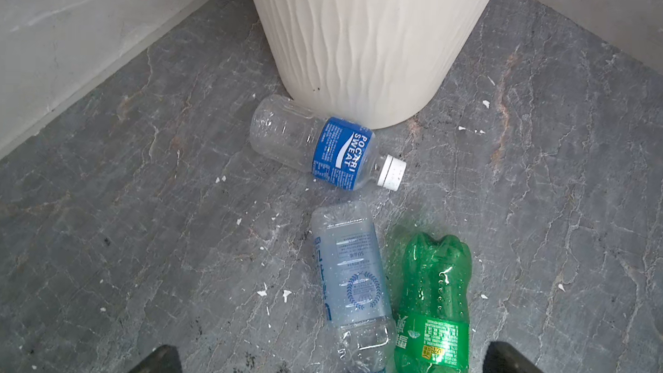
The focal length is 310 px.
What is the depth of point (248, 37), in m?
0.424
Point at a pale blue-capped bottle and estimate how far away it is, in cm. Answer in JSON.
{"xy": [351, 283], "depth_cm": 26.5}
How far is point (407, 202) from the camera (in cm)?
34.7
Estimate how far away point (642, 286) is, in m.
0.314
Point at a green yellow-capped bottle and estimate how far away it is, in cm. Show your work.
Location: (433, 317)
Edge pixels: (395, 346), (470, 349)
Apparent span = √((470 - 395)² + (349 - 346)²) = 75 px
Real span ≈ 5.9 cm
Distance from the camera = focal length · real span / apparent span = 310 · 5.9 / 75 = 24.4 cm
